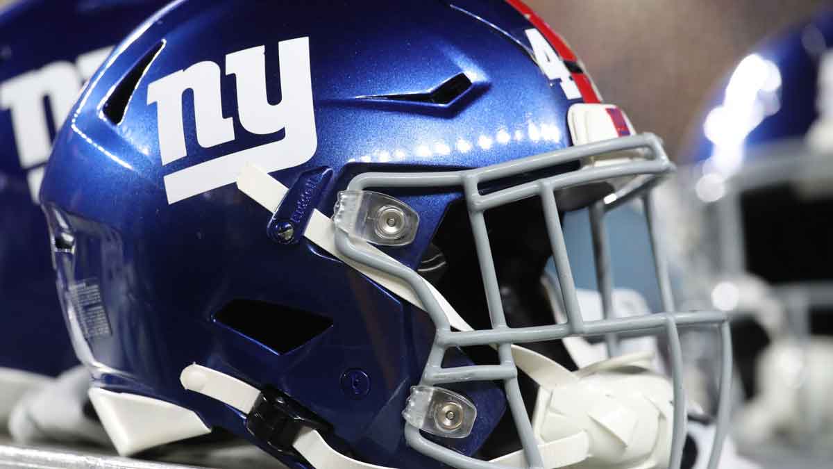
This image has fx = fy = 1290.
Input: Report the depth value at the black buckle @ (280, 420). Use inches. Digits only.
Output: 24.8
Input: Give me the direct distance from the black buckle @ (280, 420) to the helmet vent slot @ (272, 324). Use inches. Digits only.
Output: 2.0
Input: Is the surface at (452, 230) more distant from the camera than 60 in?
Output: No.
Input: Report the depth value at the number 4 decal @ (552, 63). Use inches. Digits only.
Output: 26.1
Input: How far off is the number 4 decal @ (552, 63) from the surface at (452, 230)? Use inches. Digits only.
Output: 3.9
